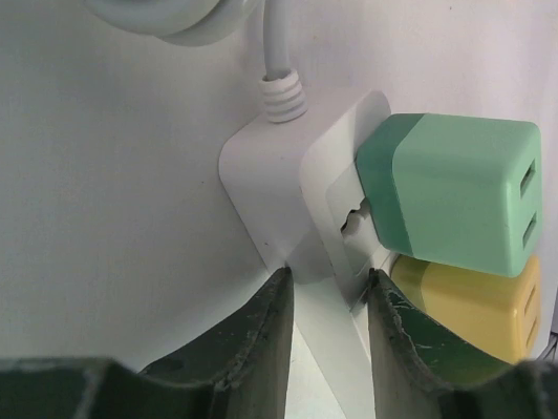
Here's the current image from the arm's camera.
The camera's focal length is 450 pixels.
Could you estimate how far the point at <376, 126> is from the camera (mm)? Number only.
Answer:
133
Tell me the distance between the point at <134, 154> and the point at <135, 100>. (Unit: mm) Number only.
Answer:
13
distance from camera to the point at <214, 26> (mm)? Number only.
Answer:
92
What distance is there between the point at <376, 126> and the point at <551, 337> (mm)? Number only.
Answer:
679
Which has the larger distance to the camera, the point at <168, 263> or the point at <551, 337>?
Answer:
point at <551, 337>
